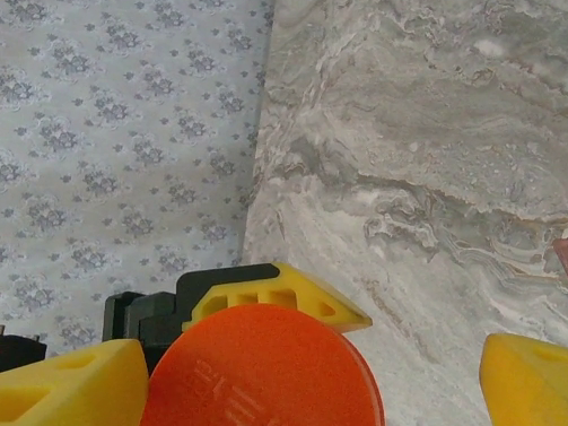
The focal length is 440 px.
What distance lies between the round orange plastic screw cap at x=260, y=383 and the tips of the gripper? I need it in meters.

0.012

